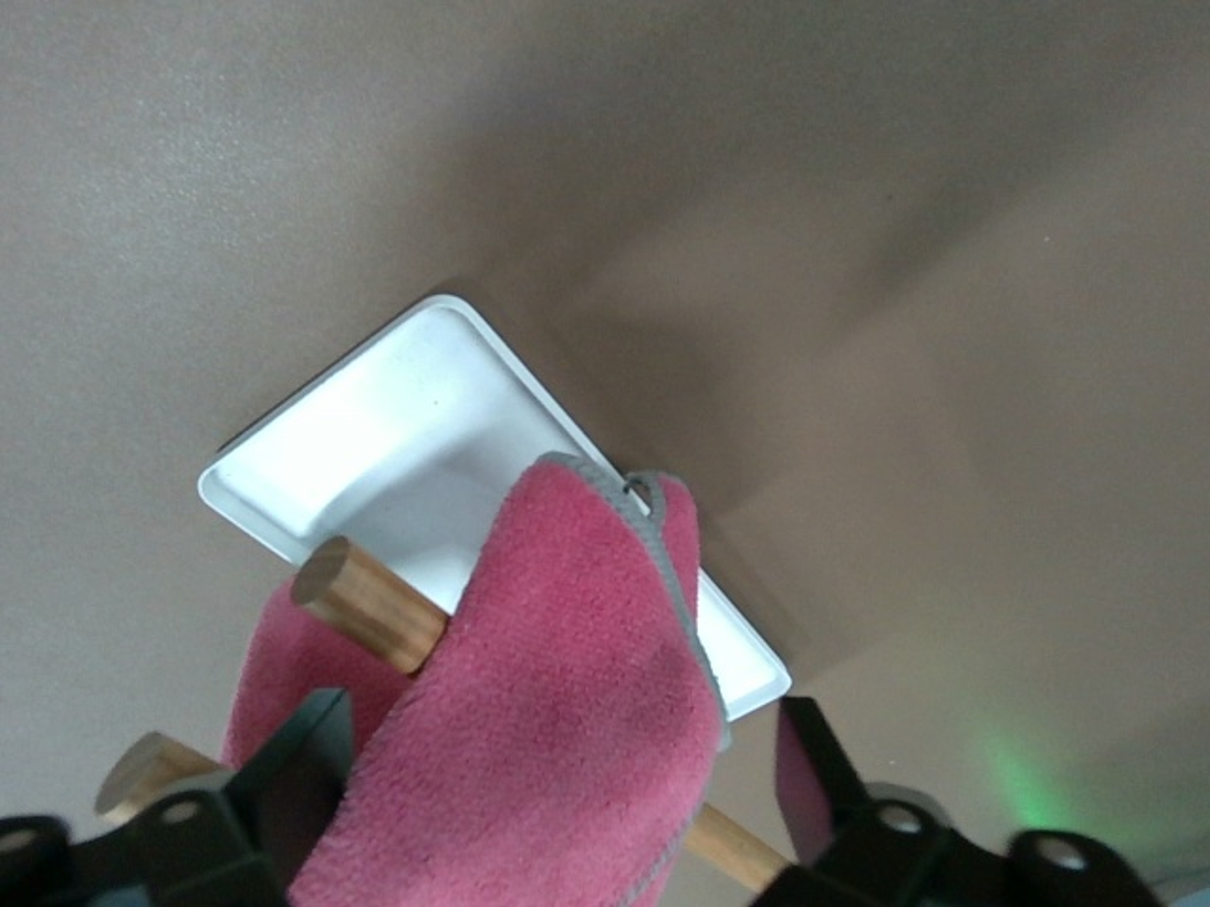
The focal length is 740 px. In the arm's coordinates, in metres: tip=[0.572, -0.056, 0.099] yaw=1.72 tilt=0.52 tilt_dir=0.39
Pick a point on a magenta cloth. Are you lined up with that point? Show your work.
Magenta cloth: at (532, 773)
Going straight down, the gripper lands at: (564, 738)
Offset right in the picture ~ -0.008 m
Offset up in the picture ~ 0.005 m (measured parallel to the ground, though from here the point appears below the landing spot)
Picture right, in the arm's axes = (cos(yaw), sin(yaw)) = (cos(1.72), sin(1.72)) = (-0.149, 0.989)
Picture up, in the arm's axes = (-sin(yaw), cos(yaw)) = (-0.989, -0.149)
Move = offset right * picture right + offset up * picture up = -0.008 * (-0.149, 0.989) + 0.005 * (-0.989, -0.149) = (-0.004, -0.009) m
Goal = tip + move = (0.572, -0.056) + (-0.004, -0.009) = (0.568, -0.065) m
Length of the move = sqrt((-0.004)**2 + (-0.009)**2) = 0.010 m
Lined up (within 0.02 m)? 0.010 < 0.02, so yes
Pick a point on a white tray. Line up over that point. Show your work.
White tray: at (397, 454)
Going straight down, the gripper lands at: (564, 738)
Offset right in the picture ~ -0.044 m
Offset up in the picture ~ 0.016 m
Picture right, in the arm's axes = (cos(yaw), sin(yaw)) = (cos(1.72), sin(1.72)) = (-0.149, 0.989)
Picture up, in the arm's axes = (-sin(yaw), cos(yaw)) = (-0.989, -0.149)
Move = offset right * picture right + offset up * picture up = -0.044 * (-0.149, 0.989) + 0.016 * (-0.989, -0.149) = (-0.009, -0.046) m
Goal = tip + move = (0.572, -0.056) + (-0.009, -0.046) = (0.563, -0.102) m
Length of the move = sqrt((-0.009)**2 + (-0.046)**2) = 0.047 m
Lined up before moving (within 0.02 m)? 0.047 >= 0.02, so no
